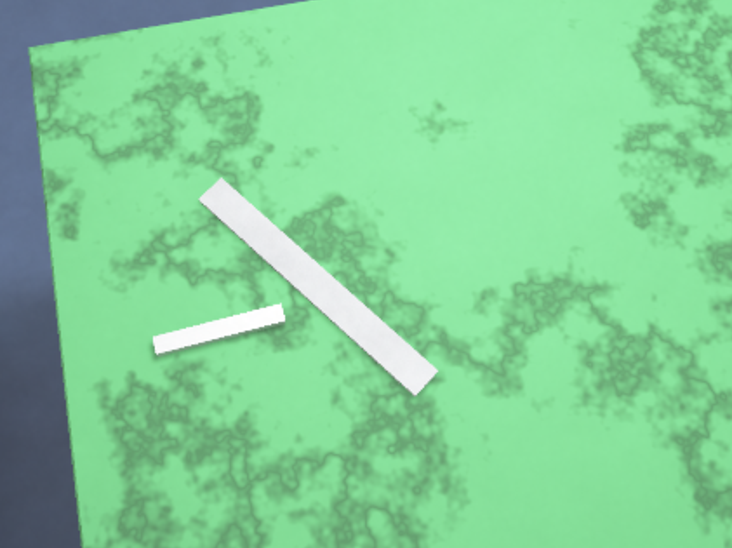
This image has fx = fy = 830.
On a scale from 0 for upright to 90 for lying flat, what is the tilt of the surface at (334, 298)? 90°
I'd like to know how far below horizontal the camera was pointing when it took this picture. 71°
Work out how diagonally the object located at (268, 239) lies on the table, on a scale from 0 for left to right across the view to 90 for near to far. 42°
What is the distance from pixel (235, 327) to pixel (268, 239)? 7.3 cm
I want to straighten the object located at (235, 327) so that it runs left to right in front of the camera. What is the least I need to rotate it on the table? 17°
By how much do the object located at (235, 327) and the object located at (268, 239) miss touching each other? 1.7 cm
